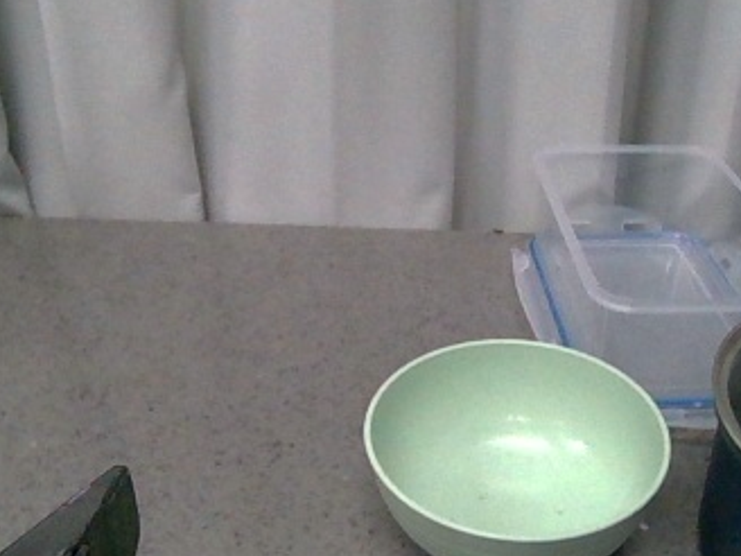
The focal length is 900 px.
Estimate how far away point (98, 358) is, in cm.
54.3
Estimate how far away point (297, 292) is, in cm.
60.8
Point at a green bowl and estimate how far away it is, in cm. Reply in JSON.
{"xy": [518, 455], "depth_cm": 45.2}
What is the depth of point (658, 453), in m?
0.392
